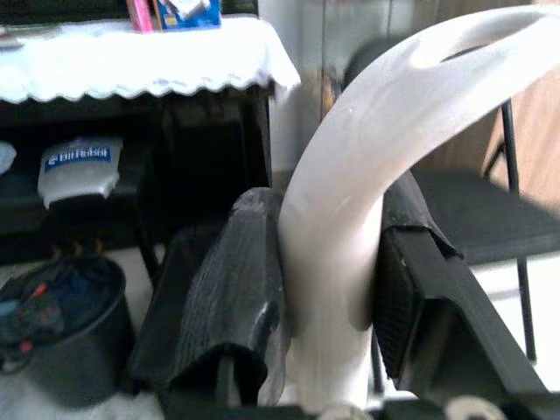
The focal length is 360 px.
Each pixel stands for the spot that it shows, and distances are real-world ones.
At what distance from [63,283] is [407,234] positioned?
0.93 metres

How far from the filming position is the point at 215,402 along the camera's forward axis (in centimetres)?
6.9

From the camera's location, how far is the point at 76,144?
0.85m

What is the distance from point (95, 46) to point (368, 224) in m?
0.82

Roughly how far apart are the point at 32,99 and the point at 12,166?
0.22 meters

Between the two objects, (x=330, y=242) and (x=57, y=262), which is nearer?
(x=330, y=242)

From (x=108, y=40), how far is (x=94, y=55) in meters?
0.04

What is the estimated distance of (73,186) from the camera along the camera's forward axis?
0.77m

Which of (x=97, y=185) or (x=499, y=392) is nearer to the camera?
(x=499, y=392)

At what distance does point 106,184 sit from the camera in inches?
31.49

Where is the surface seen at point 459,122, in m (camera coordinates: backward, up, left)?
(-0.076, 0.018, -0.038)

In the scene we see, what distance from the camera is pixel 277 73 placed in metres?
0.79

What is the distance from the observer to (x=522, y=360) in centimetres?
7.4

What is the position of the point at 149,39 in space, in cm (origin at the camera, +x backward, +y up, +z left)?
(-72.3, 33.7, 26.8)

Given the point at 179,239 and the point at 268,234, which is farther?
the point at 179,239

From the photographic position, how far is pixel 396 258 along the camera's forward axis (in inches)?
2.48

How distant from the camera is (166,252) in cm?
90.7

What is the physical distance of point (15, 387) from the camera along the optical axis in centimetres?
88.0

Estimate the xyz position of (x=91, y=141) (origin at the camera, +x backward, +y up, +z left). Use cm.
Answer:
(-87.0, 15.6, 46.5)

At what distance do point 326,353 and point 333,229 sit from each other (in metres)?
0.03

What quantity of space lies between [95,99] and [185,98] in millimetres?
188
